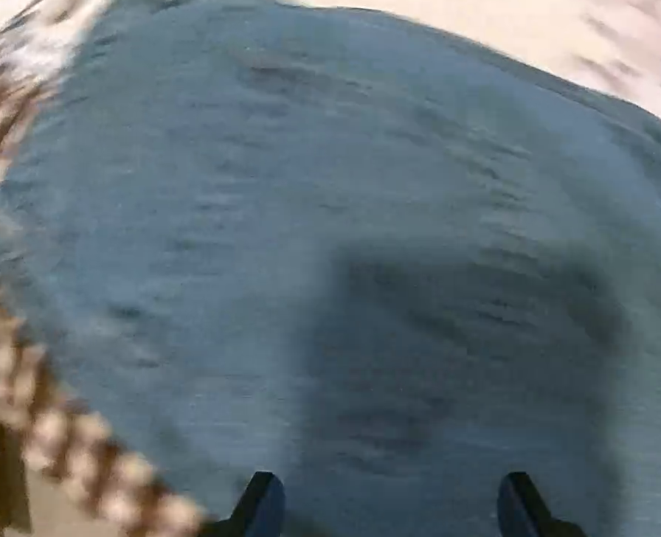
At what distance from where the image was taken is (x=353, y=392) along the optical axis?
159mm

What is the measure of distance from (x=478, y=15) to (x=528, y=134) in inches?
3.25

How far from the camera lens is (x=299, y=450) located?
0.16 m

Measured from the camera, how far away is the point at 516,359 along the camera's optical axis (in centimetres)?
15.6

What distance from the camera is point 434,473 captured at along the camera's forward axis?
0.15m

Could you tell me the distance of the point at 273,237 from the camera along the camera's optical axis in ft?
0.58

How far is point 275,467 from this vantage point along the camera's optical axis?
156 mm

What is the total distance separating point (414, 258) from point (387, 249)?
0.01 m

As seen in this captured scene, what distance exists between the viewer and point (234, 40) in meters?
0.21

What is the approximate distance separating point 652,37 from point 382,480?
279 mm

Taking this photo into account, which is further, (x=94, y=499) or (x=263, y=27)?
(x=263, y=27)

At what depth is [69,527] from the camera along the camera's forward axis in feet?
2.39

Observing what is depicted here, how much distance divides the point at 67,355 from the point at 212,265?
0.272ft

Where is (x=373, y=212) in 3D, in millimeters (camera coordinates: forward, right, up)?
(175, 16, 22)

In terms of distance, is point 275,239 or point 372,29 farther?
point 372,29

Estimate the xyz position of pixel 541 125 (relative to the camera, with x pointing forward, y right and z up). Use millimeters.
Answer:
(179, 89, 67)

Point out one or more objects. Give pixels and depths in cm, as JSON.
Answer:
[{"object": "blue pants", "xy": [385, 230], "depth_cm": 17.3}]
